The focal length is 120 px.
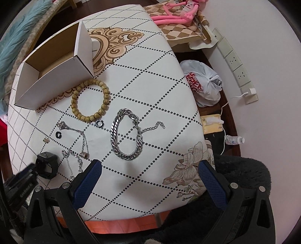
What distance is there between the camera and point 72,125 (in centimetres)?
17.1

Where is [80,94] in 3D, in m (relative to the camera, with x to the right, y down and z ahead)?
(-0.125, -0.060, 0.177)

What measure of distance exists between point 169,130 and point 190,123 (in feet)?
0.121

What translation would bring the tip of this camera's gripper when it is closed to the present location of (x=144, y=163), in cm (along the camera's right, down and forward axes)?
(-0.8, 1.7, 4.0)

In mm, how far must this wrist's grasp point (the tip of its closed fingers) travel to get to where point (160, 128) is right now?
60

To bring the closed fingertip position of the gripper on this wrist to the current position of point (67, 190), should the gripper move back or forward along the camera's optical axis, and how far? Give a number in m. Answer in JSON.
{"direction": "back", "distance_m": 0.072}

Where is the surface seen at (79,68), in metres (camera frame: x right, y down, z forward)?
(-0.107, -0.092, 0.138)

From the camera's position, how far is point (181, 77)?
18.5cm

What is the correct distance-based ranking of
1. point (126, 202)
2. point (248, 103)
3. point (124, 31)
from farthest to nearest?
point (248, 103) > point (124, 31) > point (126, 202)

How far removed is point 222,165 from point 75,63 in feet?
1.025

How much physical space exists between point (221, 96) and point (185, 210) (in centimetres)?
66.2

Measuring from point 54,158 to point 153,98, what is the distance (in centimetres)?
20.9

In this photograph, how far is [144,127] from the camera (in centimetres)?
17.5

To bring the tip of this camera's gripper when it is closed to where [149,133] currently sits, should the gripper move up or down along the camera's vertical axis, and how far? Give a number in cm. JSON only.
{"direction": "up", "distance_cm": 2.8}

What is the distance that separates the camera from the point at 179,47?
51.1 centimetres

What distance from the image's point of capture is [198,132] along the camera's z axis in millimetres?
176

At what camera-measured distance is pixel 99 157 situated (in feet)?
0.551

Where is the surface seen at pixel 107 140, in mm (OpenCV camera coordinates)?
(-66, 21, 171)

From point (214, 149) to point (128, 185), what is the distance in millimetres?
578

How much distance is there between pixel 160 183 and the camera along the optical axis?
167 mm

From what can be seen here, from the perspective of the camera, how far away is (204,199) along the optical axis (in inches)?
6.12

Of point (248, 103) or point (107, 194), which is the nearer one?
point (107, 194)

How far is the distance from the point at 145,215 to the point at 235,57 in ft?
2.259

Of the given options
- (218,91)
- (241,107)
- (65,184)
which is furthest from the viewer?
(218,91)

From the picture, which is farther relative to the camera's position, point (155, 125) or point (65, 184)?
point (155, 125)

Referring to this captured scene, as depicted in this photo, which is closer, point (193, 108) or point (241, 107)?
point (193, 108)

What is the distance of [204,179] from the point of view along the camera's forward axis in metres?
0.092
